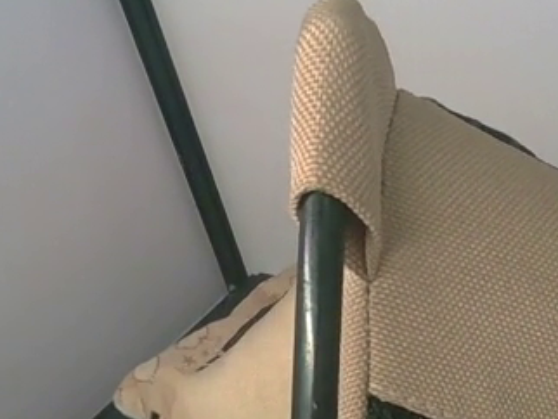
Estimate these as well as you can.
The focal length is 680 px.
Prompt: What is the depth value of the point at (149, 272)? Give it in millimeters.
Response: About 1019 mm.

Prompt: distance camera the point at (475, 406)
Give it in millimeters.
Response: About 103 mm.

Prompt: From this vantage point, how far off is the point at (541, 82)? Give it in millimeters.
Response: About 630 mm.

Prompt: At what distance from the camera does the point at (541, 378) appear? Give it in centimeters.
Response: About 11 cm.

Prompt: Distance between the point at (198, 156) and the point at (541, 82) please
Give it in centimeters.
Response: About 54 cm.

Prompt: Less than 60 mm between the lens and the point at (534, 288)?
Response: No.

